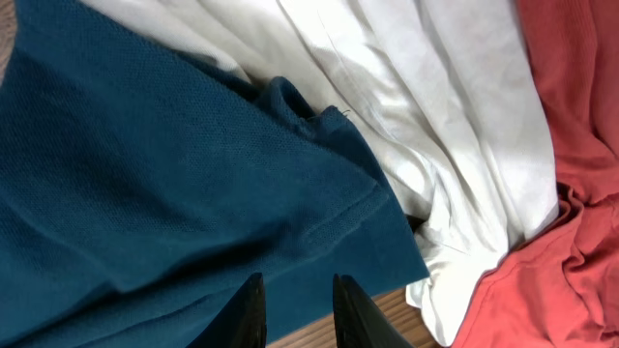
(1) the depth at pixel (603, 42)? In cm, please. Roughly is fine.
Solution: Approx. 13cm
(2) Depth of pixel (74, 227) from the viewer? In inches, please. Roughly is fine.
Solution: Approx. 5in
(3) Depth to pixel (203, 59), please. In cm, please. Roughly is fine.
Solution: Approx. 12cm
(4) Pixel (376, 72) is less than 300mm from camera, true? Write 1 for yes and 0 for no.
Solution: 1
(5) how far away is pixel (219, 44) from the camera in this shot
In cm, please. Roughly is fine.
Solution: Approx. 13cm
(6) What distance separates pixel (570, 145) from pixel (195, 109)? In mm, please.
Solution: Approx. 176mm
